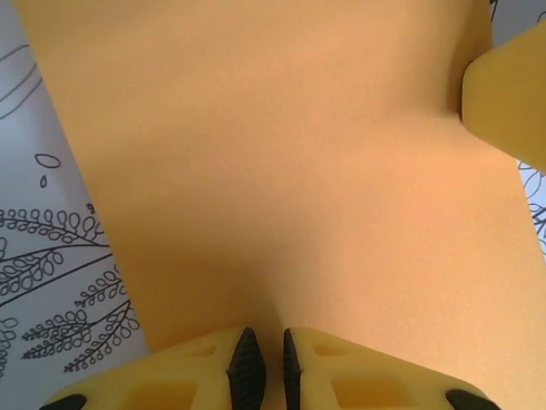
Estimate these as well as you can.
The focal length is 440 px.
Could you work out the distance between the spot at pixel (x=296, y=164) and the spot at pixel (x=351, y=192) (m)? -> Just about 0.015 m.
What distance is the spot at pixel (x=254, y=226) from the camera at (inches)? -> I'd estimate 3.6 in.
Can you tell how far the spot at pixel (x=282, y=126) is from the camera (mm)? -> That's 92 mm.
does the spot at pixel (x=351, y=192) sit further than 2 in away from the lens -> Yep
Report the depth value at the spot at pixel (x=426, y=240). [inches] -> The spot at pixel (x=426, y=240) sits about 4.1 in away.
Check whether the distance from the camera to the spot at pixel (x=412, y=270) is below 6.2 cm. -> Nope
